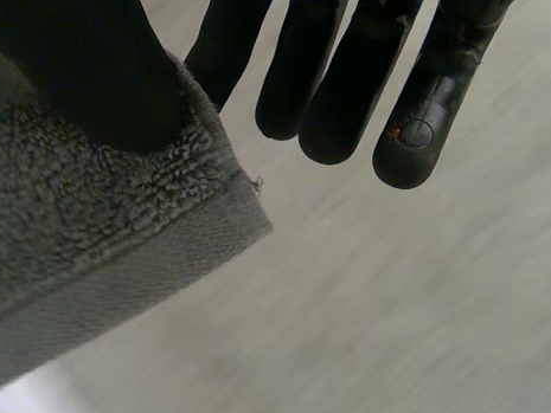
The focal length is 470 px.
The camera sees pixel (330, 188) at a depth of 52.5 centimetres.
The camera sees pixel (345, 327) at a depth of 52.4 centimetres.
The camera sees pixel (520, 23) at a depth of 51.4 centimetres.
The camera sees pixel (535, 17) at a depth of 51.3 centimetres.
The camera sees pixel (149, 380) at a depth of 53.4 centimetres.
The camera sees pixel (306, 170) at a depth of 52.5 centimetres.
